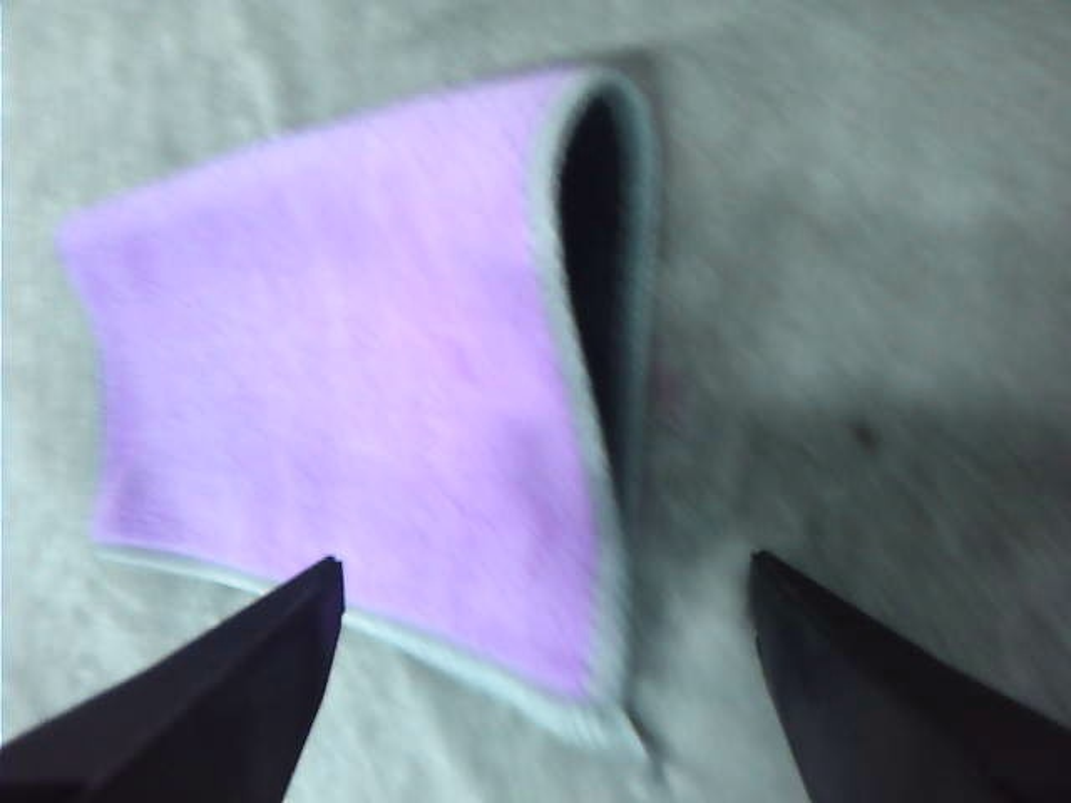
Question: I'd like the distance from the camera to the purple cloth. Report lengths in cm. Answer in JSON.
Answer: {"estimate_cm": 18.5}

